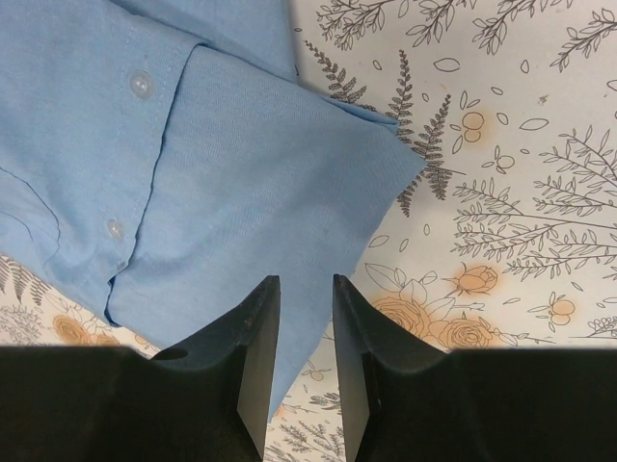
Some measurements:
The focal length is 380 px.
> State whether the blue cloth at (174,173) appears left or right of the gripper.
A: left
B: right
A
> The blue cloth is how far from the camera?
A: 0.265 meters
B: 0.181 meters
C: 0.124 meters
B
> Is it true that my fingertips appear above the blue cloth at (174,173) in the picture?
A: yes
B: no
B
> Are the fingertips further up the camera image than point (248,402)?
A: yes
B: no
A
